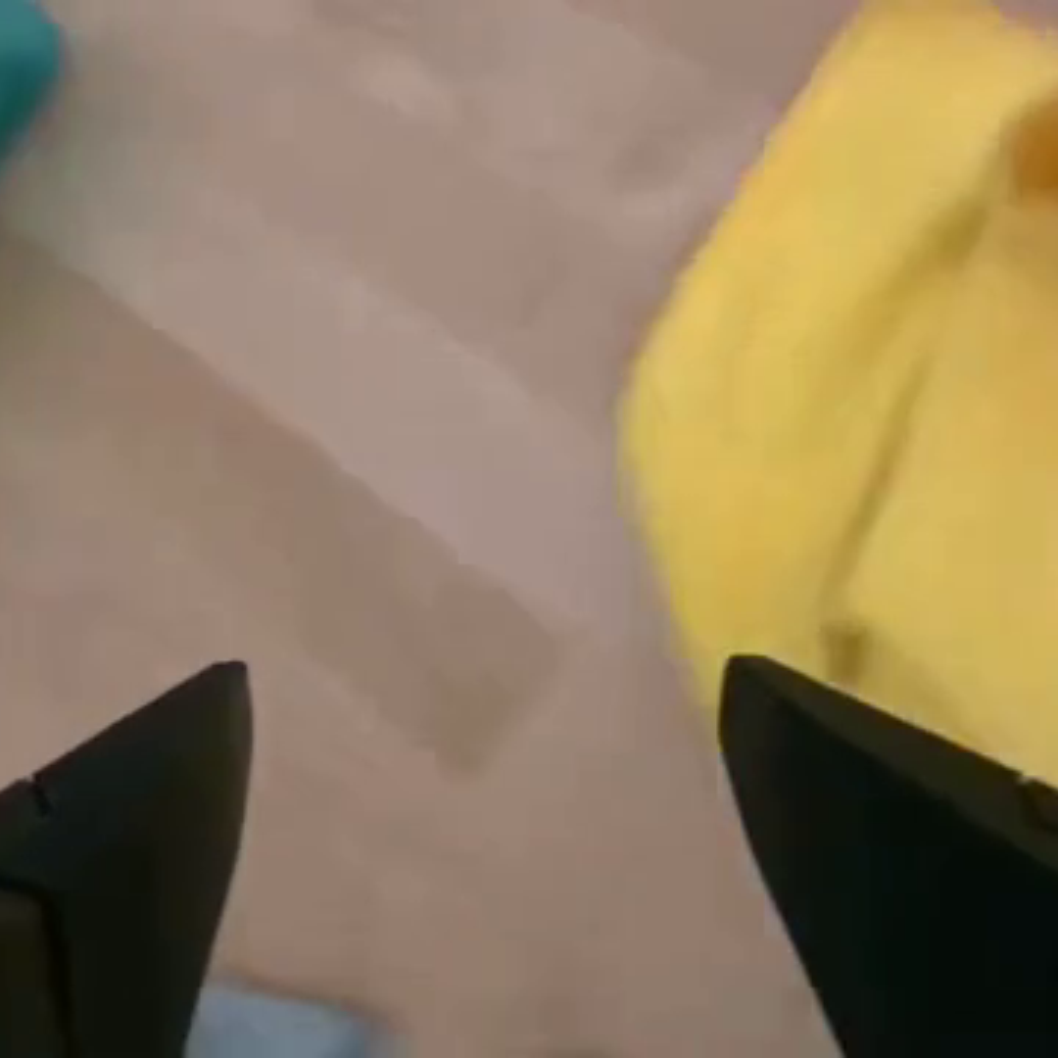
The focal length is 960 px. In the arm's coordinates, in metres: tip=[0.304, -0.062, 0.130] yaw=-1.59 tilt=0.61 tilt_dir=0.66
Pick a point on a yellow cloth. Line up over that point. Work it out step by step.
Yellow cloth: at (980, 398)
Where the gripper would land: (657, 664)
Offset right in the picture ≈ 0.073 m
Offset up in the picture ≈ 0.060 m
Picture right, in the arm's axes = (cos(yaw), sin(yaw)) = (cos(-1.59), sin(-1.59)) = (-0.019, -1.000)
Picture up, in the arm's axes = (-sin(yaw), cos(yaw)) = (1.000, -0.019)
Move = offset right · picture right + offset up · picture up = 0.073 · (-0.019, -1.000) + 0.060 · (1.000, -0.019) = (0.059, -0.074) m
New position = tip + move = (0.304, -0.062) + (0.059, -0.074) = (0.363, -0.136) m
Distance to move = √(0.059² + (-0.074)²) = 0.095 m
Lined up before the move (within 0.02 m)? 0.095 ≥ 0.02, so no
